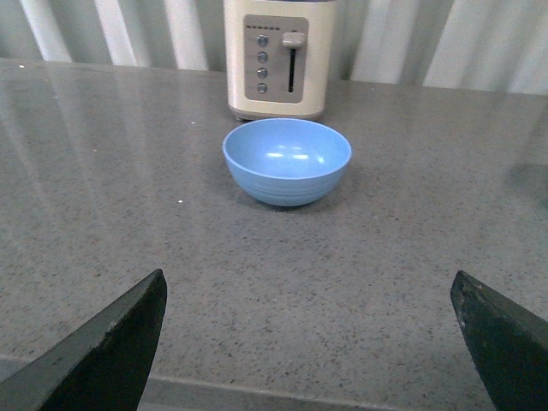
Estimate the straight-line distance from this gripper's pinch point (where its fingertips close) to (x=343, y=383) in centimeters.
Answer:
14.6

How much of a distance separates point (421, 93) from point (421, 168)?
34.1 cm

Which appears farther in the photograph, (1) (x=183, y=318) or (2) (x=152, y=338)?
(1) (x=183, y=318)

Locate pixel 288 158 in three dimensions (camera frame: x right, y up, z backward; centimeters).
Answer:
(1.9, 6.3, -41.8)

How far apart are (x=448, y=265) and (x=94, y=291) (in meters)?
0.297

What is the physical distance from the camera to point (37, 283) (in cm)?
27.1

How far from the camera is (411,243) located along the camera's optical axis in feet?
1.056

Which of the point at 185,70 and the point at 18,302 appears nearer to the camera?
the point at 18,302

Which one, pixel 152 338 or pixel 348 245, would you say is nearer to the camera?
pixel 152 338

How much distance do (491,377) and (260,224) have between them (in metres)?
0.265

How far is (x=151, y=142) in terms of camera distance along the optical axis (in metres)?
0.482

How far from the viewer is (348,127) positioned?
0.543m

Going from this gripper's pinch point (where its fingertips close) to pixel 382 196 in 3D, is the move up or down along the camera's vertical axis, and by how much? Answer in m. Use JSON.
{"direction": "up", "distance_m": 0.037}

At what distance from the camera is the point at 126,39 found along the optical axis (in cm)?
73.7

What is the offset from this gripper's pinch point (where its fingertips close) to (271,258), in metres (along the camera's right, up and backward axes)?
(-0.011, -0.020, -0.199)

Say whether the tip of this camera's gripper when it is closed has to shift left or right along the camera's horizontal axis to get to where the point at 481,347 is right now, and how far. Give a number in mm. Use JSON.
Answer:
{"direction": "right", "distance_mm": 45}

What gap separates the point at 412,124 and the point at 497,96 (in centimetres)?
29.0

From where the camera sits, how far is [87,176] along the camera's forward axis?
1.327ft

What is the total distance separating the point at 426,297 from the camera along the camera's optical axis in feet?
0.884

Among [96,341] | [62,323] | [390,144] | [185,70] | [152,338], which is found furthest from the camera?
[185,70]

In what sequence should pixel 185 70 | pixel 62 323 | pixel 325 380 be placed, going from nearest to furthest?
pixel 325 380, pixel 62 323, pixel 185 70

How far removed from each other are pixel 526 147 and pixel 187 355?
54.9cm

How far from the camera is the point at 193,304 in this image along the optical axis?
0.258 m

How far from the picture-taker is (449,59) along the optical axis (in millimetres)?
692

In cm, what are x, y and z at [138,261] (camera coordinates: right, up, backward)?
(-11.7, -4.4, -29.4)

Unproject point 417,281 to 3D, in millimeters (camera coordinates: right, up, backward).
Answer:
(120, -59, -284)
